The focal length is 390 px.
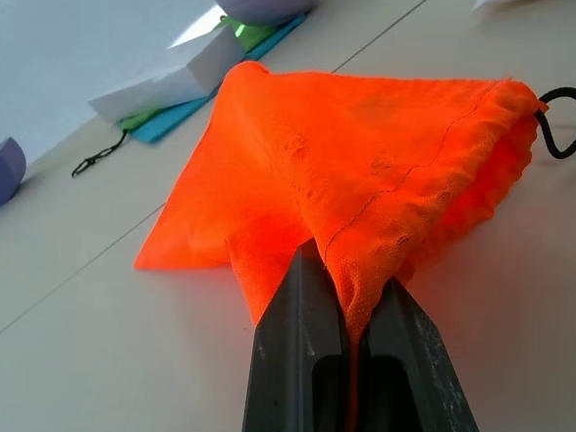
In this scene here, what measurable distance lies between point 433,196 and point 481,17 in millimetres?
191

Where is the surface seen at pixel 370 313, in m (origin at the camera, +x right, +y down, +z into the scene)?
(0.014, 0.017, 0.067)

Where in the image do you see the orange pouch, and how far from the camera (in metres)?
(365,180), 0.096 metres

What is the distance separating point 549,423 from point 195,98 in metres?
0.366

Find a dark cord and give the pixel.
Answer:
[562,154]

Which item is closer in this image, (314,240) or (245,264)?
(314,240)

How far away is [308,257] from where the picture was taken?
0.265ft

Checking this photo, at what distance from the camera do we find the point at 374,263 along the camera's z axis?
7.1cm

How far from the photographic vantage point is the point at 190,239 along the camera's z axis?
0.586 ft

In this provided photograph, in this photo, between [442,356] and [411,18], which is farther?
[411,18]

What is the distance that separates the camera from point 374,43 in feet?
0.887

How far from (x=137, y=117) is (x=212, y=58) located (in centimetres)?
11.9

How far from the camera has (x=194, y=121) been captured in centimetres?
35.1

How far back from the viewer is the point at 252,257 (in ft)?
0.447

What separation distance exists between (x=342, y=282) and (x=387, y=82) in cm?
10.9

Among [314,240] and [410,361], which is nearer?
[410,361]

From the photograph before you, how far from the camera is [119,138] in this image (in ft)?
1.409

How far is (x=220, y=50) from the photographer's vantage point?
37.8 cm

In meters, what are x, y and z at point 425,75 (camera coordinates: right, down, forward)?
(0.073, -0.075, 0.205)
